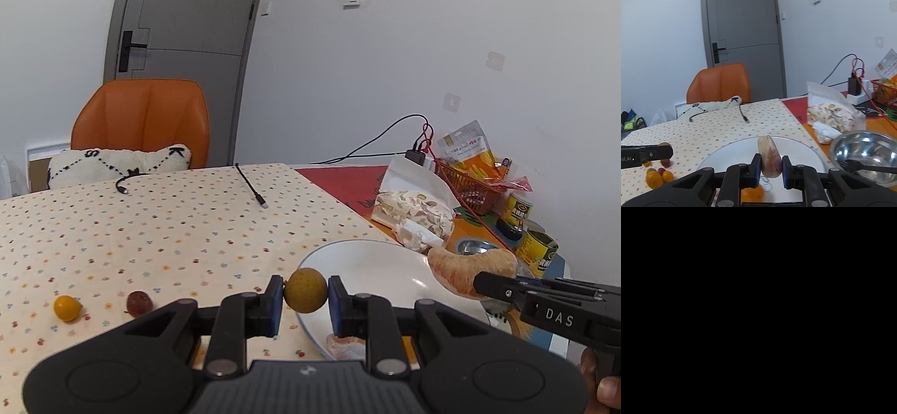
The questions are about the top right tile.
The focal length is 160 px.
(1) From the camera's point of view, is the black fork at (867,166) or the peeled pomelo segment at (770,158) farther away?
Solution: The black fork.
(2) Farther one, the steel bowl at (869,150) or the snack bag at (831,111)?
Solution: It's the snack bag.
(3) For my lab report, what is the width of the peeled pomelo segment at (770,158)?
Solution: Close to 1.5 cm.
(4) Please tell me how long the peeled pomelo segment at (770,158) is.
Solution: Probably 3.5 cm.
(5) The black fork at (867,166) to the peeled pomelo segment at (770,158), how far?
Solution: Roughly 20.5 cm in a straight line.
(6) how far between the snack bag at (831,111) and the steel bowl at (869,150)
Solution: 13.7 cm
